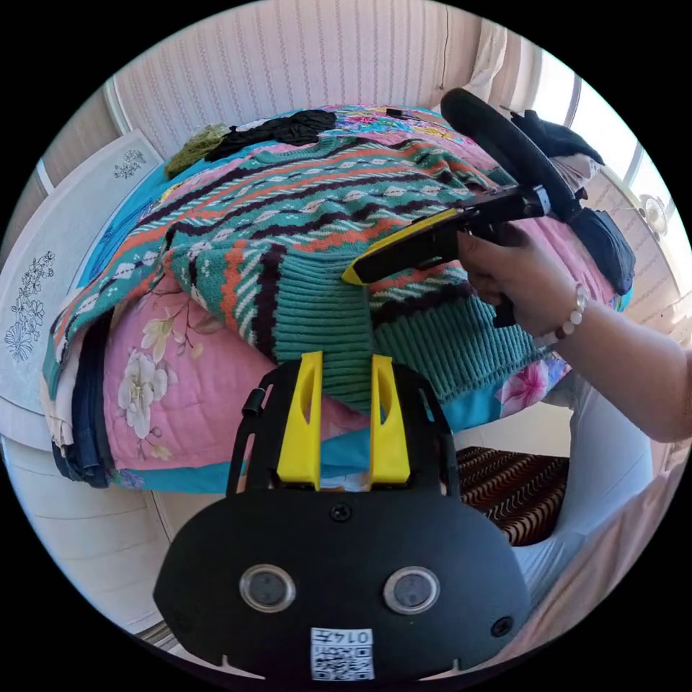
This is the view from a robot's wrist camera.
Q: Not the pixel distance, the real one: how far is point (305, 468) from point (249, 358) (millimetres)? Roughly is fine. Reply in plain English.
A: The segment joining point (305, 468) and point (249, 358) has a length of 168mm.
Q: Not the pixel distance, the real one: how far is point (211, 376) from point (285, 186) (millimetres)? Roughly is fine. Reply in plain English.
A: The segment joining point (211, 376) and point (285, 186) has a length of 347mm.
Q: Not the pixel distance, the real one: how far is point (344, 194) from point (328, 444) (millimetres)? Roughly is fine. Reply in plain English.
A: The segment joining point (344, 194) and point (328, 444) has a length of 355mm.
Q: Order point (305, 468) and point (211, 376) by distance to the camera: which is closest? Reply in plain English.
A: In the comparison between point (305, 468) and point (211, 376), the closer to the camera is point (305, 468).
